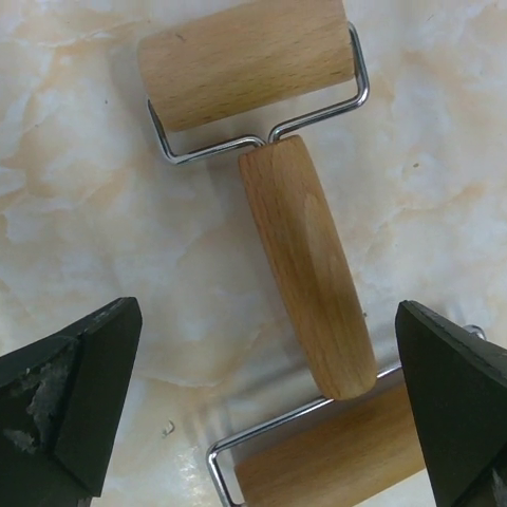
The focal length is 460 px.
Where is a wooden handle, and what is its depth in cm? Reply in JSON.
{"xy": [285, 195], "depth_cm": 14.7}
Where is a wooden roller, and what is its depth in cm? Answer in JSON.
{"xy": [261, 53], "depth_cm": 14.0}
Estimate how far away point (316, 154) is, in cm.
17.3
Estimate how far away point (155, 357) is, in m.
0.166
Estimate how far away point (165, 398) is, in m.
0.168
